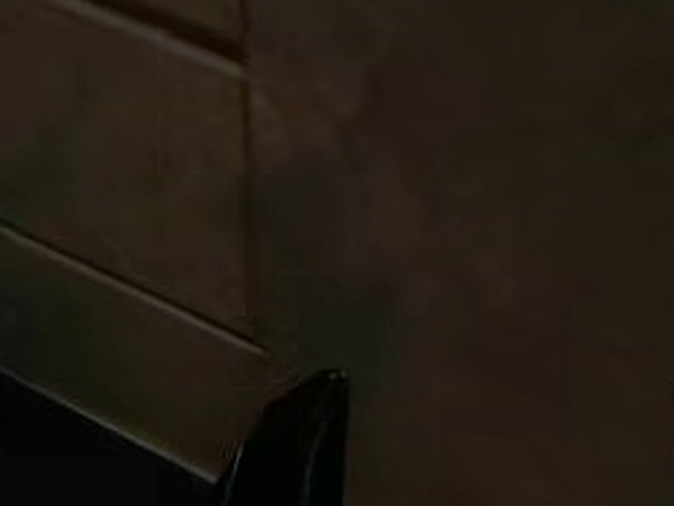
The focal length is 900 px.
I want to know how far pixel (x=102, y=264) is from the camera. 658 mm
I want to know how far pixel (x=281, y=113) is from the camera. 456 mm
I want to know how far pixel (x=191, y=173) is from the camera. 526 mm
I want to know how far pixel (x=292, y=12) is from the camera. 408 mm
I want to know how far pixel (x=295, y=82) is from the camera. 437 mm
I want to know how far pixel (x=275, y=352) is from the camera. 614 mm
